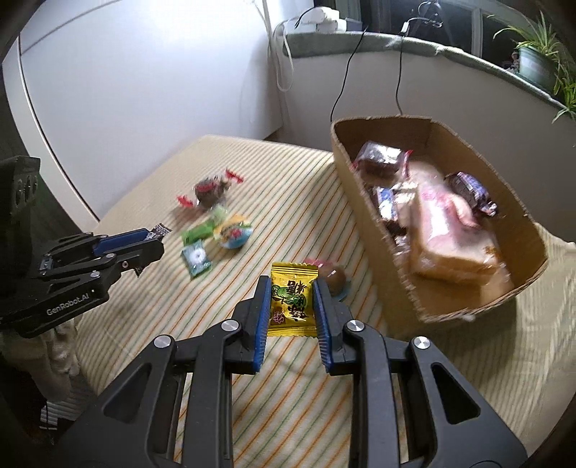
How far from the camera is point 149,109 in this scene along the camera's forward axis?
31.7 cm

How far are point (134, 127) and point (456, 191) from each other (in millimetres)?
503

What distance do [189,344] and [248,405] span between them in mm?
99

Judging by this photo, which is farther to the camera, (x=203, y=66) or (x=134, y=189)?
(x=203, y=66)

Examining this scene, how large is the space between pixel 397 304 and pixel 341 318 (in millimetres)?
66

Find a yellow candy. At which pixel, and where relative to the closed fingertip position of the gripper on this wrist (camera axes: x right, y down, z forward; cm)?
(292, 299), offset (0.0, 0.2, -1.6)

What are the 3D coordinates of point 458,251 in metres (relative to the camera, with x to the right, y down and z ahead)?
(0.128, 0.019, 0.133)

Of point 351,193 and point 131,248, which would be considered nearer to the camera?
point 131,248

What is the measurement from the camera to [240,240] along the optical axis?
20.8cm

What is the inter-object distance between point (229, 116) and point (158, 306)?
48.2 cm

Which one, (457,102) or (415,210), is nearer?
(415,210)

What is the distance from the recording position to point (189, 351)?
0.210 feet

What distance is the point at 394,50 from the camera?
0.339 meters

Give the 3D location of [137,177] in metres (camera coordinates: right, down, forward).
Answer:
(-0.304, -0.099, 0.354)

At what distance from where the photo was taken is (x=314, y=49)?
1.443 ft

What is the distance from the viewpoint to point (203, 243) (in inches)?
8.94

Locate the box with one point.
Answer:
(413, 288)

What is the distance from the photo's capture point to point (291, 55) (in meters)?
0.479

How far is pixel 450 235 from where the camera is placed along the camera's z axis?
142 mm
